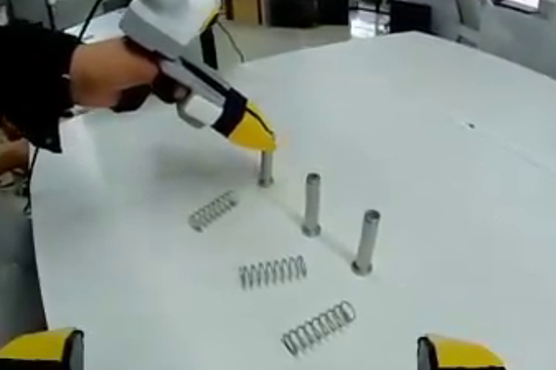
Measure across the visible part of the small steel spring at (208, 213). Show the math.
Physical size ≈ 5.8 cm
Opposite edges: (190, 226), (236, 195)
Size in pixels = √((236 - 190)² + (226 - 195)²) = 55 px
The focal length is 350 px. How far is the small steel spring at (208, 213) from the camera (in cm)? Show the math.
Depth = focal length · physical size / size in pixels = 350 · 5.8 / 55 = 36.9 cm
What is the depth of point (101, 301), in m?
0.26
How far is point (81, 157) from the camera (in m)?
0.47
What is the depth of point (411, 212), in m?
0.32
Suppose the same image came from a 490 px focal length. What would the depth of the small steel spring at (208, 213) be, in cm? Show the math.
Depth = focal length · physical size / size in pixels = 490 · 5.8 / 55 = 51.7 cm
